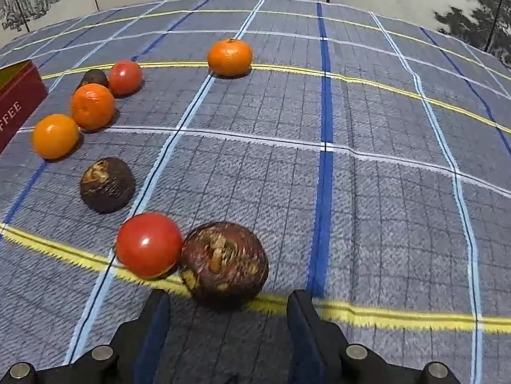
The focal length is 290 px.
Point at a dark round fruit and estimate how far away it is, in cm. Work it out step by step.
Pixel: (223, 260)
Opposite edges: (181, 265), (268, 265)
Size in pixels = 268 - 181 = 87 px
True size ~ 3.7 cm
Distance = focal length * true size / size in pixels = 290 * 3.7 / 87 = 12.3 cm
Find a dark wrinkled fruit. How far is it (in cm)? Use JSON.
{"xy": [94, 76], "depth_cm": 21.4}
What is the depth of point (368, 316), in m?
0.120
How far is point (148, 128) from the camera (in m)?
0.207
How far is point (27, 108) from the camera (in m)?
0.245
